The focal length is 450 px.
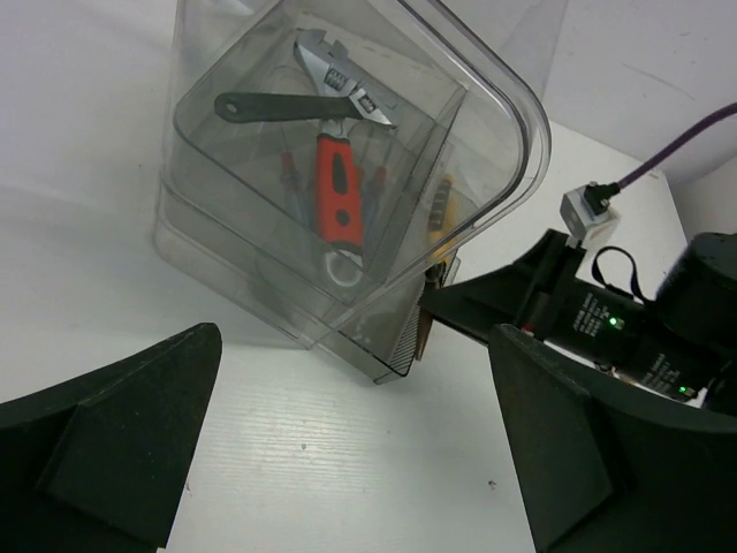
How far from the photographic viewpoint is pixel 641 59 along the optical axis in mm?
666

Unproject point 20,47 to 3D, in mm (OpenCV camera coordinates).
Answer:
(-323, -216, 409)

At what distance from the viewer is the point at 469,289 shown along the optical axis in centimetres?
34.9

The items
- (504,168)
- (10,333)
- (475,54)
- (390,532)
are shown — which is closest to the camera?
(475,54)

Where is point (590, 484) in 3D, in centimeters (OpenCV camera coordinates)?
(4.0, 3.7, 8.2)

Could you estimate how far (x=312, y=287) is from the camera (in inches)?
13.70

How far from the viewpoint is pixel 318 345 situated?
1.392 feet

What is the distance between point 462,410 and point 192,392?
1.275 feet

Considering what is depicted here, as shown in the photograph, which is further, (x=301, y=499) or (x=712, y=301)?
(x=301, y=499)

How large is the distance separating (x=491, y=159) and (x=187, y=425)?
160mm

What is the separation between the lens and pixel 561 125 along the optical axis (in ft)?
2.552

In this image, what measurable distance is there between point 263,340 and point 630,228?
25.34 inches

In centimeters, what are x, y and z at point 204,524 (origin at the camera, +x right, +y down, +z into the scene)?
(-12.7, 18.4, 33.8)

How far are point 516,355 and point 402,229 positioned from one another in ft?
0.675

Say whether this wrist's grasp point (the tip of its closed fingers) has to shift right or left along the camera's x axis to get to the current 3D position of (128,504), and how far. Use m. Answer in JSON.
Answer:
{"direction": "left", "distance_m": 0.046}

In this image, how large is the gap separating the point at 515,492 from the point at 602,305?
10.19 inches

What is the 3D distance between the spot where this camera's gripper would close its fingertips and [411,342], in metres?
0.293

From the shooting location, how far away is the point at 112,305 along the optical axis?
365 millimetres

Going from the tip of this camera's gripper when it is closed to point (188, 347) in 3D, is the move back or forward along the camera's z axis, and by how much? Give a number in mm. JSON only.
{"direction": "back", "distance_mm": 25}

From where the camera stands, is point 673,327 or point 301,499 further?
point 301,499

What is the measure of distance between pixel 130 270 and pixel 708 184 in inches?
38.99

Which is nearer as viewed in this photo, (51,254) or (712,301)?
(712,301)

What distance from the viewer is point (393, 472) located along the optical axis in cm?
41.6

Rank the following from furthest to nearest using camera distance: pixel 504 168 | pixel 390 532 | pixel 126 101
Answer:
pixel 126 101, pixel 390 532, pixel 504 168

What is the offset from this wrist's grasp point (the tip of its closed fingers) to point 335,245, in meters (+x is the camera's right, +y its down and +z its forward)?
(-0.020, -0.042, 0.170)

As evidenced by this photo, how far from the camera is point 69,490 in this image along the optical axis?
0.077m

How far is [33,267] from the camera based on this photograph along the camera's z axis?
0.350 m
